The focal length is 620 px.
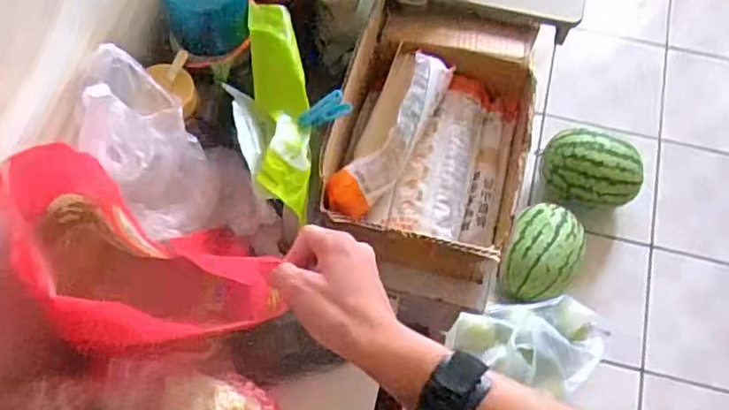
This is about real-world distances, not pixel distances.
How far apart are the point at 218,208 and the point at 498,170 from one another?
352 millimetres

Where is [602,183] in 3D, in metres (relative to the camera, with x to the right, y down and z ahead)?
(0.499, -0.046, 1.297)

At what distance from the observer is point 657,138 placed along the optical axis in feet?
4.685

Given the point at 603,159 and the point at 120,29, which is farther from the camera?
the point at 603,159

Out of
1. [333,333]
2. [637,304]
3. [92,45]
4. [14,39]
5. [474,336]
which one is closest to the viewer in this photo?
[333,333]

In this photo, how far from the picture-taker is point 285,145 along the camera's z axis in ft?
1.954

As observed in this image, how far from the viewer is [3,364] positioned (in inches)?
20.12

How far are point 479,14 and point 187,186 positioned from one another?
0.439m

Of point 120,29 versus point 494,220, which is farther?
point 494,220

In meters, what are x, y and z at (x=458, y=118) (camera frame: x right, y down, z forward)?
(0.119, -0.109, 0.777)

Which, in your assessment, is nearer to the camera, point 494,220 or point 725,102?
point 494,220

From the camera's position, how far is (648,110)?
143.0 centimetres

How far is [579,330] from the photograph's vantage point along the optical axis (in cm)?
123.9

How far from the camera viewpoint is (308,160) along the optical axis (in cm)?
61.1

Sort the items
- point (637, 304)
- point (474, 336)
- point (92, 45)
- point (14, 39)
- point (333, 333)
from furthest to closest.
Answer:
point (637, 304) → point (474, 336) → point (92, 45) → point (14, 39) → point (333, 333)

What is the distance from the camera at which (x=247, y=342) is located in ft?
2.418

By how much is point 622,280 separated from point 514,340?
38.3 cm

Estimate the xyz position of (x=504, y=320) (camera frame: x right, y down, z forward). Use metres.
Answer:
(0.276, 0.228, 1.216)

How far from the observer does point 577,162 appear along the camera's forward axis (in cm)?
130.3

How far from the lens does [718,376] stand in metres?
1.293

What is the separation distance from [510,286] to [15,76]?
1017 mm

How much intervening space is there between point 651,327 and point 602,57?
2.084 feet

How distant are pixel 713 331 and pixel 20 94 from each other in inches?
53.24
